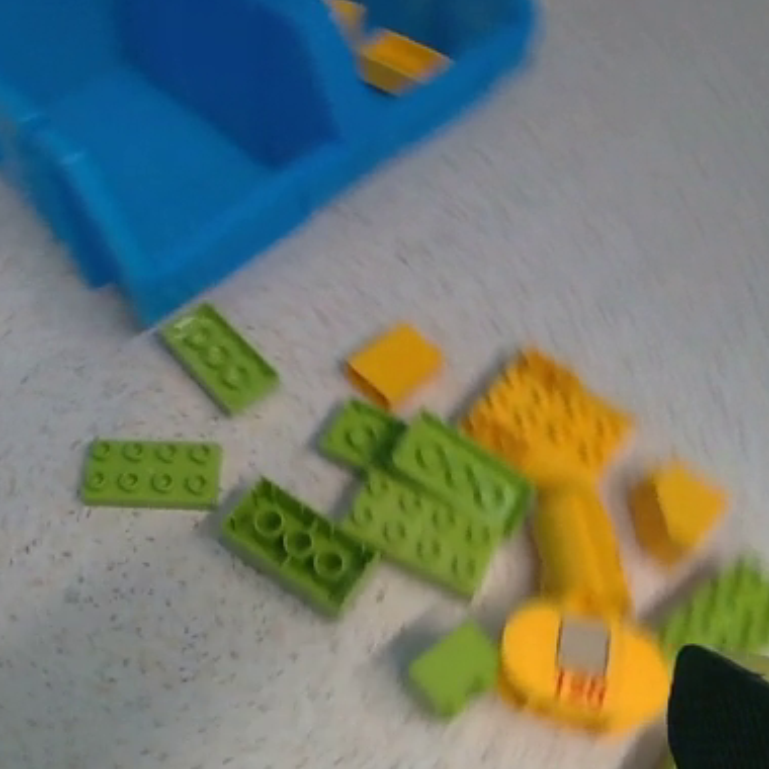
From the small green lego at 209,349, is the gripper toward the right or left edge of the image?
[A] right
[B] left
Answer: [A]
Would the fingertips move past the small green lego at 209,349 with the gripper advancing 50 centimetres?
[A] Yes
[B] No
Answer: [A]
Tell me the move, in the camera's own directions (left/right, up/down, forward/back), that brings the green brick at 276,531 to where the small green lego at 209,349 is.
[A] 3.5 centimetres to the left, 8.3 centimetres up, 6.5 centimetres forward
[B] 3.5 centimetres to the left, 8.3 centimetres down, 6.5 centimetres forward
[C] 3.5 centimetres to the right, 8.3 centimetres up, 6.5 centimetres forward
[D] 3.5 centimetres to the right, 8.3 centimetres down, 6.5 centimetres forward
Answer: [A]
